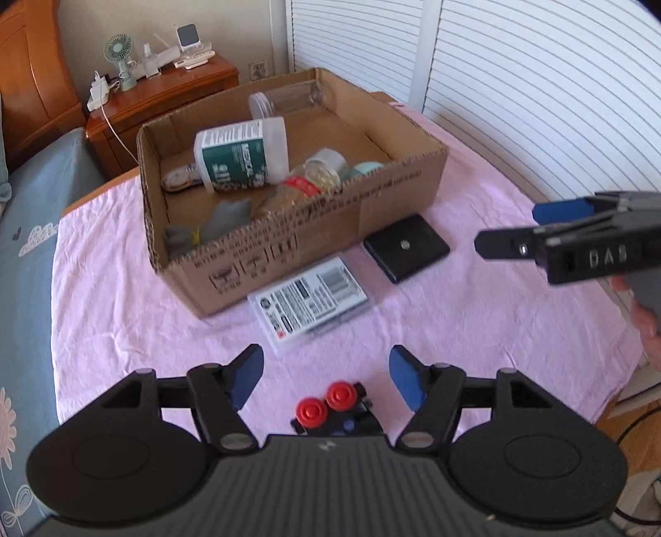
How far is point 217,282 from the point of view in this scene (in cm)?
21.0

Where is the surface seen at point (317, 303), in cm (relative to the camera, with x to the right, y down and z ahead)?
(-0.6, 2.0, 23.5)

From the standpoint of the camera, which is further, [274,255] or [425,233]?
[425,233]

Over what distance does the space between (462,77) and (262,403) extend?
642 millimetres

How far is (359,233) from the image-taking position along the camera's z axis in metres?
0.261

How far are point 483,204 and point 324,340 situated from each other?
23.4 centimetres

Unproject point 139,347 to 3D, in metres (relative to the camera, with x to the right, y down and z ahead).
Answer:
(-0.160, 0.060, 0.225)

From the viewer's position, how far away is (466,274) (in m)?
0.259

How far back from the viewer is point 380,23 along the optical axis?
1.931 feet

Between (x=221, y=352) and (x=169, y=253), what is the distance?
8.5cm

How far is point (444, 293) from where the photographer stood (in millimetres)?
249

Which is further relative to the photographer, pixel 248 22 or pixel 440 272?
pixel 248 22

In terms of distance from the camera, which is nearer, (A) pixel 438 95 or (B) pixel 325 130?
(B) pixel 325 130

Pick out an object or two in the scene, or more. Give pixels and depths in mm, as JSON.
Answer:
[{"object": "cardboard box", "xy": [397, 194], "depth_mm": 245}, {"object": "pink cloth", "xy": [475, 314], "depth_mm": 238}, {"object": "printed label", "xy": [310, 300], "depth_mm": 237}]

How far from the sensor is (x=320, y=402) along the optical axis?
0.169 metres

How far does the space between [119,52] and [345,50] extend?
0.730 metres

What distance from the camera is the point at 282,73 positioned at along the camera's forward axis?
3.768 feet

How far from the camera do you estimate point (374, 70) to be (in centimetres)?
73.0
